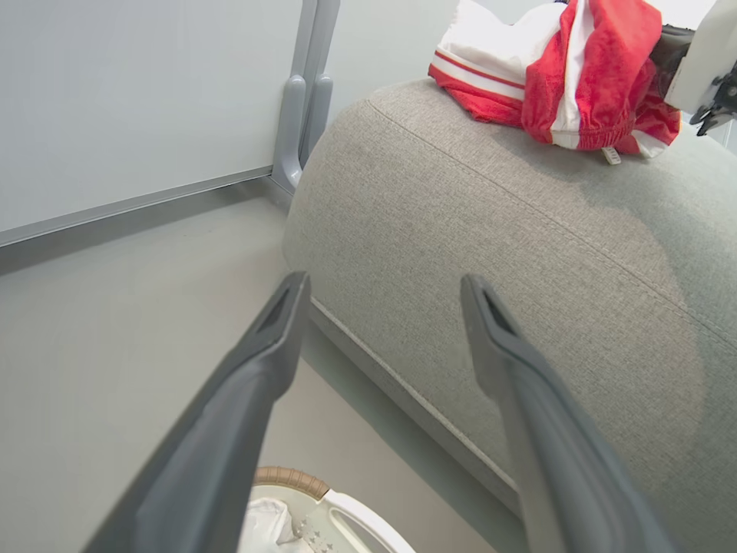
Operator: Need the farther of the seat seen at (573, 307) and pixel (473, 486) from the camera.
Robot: Pixel (473, 486)
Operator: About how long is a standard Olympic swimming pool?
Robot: 50 metres
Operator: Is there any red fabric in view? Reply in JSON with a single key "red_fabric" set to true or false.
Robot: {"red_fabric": true}
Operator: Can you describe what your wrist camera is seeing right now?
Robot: Two grey gripper fingers reach into view over a smooth grey floor, next to a large rounded piece of grey fabric furniture. Red and white clothing lies on top of the furniture, with part of another gripper beside it. The edge of a pale basket shows at the bottom, and light panels stand in the background.
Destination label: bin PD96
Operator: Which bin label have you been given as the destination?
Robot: Bin PD96
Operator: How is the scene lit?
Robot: The scene is brightly and fairly evenly lit, with some soft shadows.
